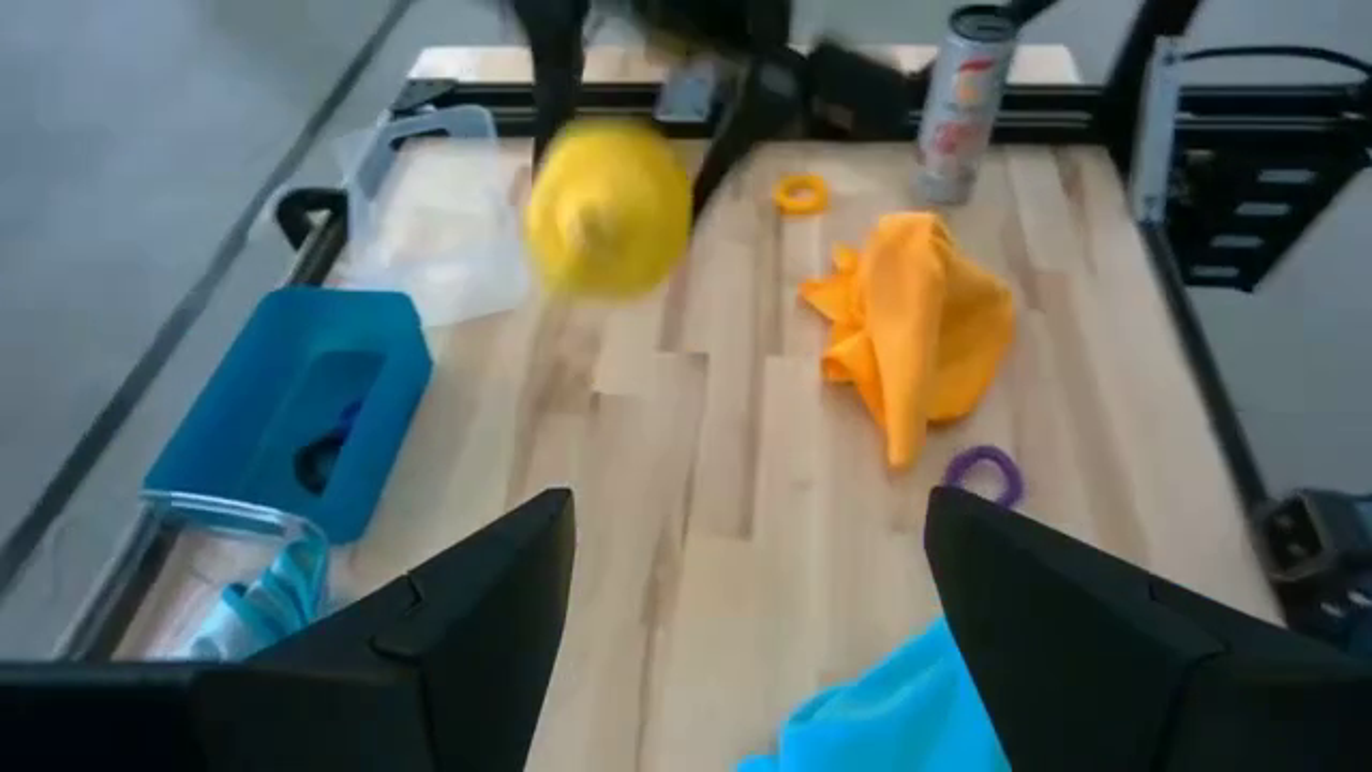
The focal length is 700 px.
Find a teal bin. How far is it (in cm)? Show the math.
Position in the image: (288, 438)
Edge pixels: (215, 371), (398, 447)
Size in the image = sqrt((398 - 215)^2 + (447 - 371)^2) = 198 px
Real size: about 14.0 cm
Distance = focal length * real size / size in the image = 700 * 14.0 / 198 = 49.5 cm
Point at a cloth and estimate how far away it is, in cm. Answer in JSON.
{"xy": [916, 307], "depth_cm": 44.2}
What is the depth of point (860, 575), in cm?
44.4
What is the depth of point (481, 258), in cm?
63.3
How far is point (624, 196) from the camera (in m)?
0.242
